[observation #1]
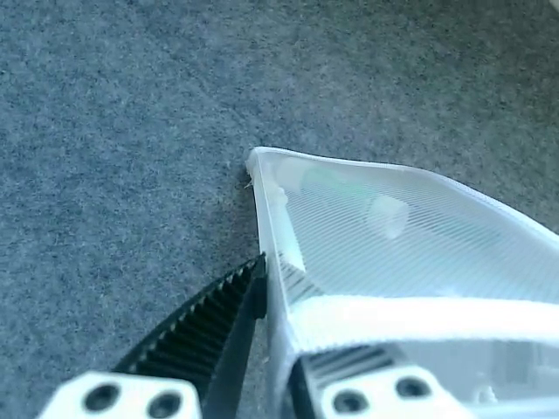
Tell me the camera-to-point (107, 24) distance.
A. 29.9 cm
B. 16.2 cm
A
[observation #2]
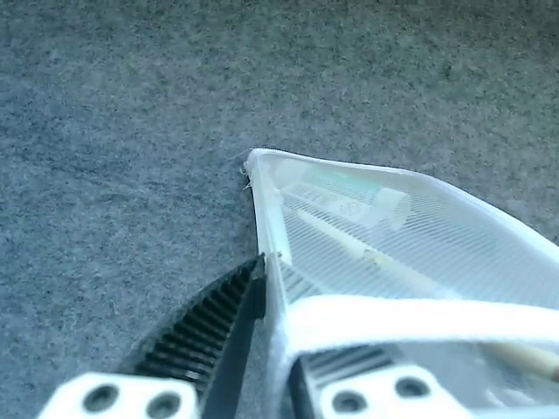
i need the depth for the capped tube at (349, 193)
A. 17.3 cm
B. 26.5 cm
B
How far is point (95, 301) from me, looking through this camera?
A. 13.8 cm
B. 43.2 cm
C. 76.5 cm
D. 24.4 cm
D
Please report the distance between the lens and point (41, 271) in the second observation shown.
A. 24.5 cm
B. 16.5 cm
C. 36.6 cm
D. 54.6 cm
A
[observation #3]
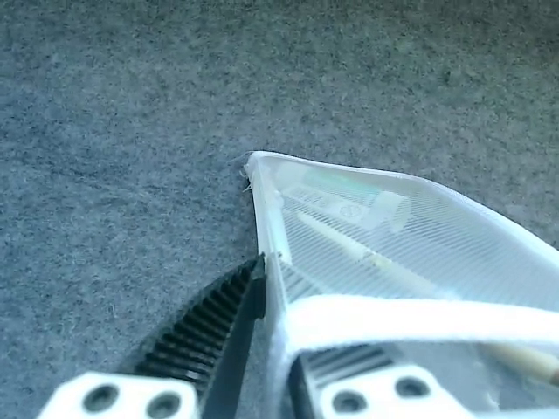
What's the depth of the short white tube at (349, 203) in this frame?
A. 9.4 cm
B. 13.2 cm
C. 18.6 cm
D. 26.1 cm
D
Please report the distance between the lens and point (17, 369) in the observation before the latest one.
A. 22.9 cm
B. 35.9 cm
A
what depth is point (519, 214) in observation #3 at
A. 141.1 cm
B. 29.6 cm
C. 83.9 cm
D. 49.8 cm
B
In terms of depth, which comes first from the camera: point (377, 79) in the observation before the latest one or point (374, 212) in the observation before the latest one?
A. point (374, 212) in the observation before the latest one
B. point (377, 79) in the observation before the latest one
A
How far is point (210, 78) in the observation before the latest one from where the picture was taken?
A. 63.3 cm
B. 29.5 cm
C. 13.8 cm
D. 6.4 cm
B
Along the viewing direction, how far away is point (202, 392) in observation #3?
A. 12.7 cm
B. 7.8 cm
B
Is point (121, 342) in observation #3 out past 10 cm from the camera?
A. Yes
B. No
A
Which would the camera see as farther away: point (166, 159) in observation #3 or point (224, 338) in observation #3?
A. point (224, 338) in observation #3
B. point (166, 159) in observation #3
B
